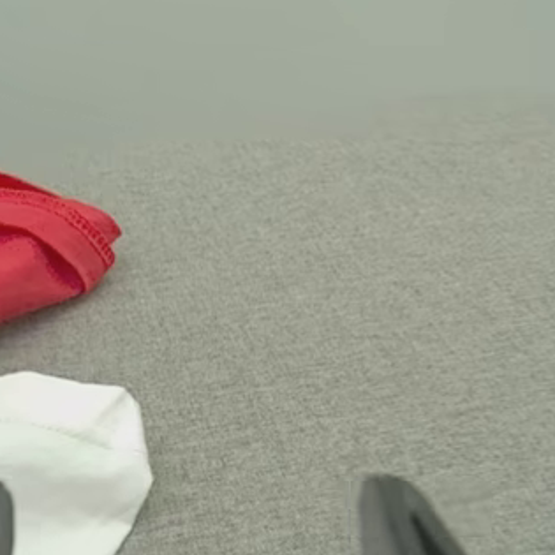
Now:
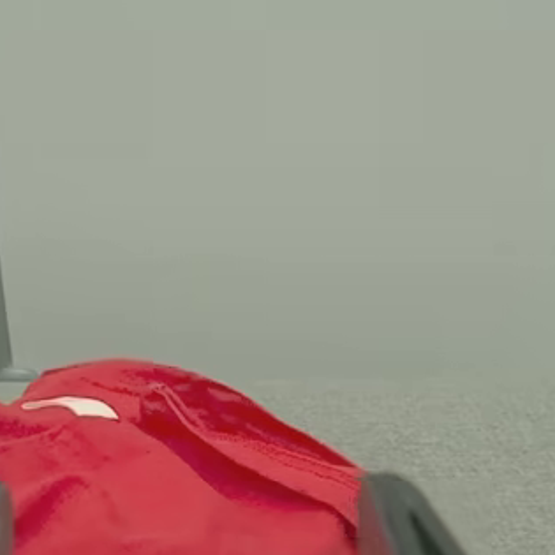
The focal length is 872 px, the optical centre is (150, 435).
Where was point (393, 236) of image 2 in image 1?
[143, 4]
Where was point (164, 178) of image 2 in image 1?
out of view
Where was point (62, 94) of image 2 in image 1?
out of view
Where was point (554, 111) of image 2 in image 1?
out of view
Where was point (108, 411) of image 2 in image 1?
out of view
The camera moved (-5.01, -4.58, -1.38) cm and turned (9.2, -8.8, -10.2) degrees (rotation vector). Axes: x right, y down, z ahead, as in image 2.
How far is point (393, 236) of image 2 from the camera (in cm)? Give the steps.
Match in image 1: (143, 4)
Lens distortion: small
With the camera's turn undone = (143, 4) rotated by (-9.2, 8.8, 10.2) degrees = (335, 178)
Parallax in x = 335 - 393 = -58 px
Pixels from centre = 335 - 150 = 185 px
Depth = (focal length × move right - pixels from centre × move ahead) / parallax = (872 × (-5.01) - 185 × (-1.38)) / (-58) = (-4368.72 - (-255.3)) / (-58) = -4113.42 / (-58) = 70.9 cm
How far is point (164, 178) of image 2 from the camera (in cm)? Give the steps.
Match in image 1: out of view, so can't triangulate
Depth ≈ 69.8 cm
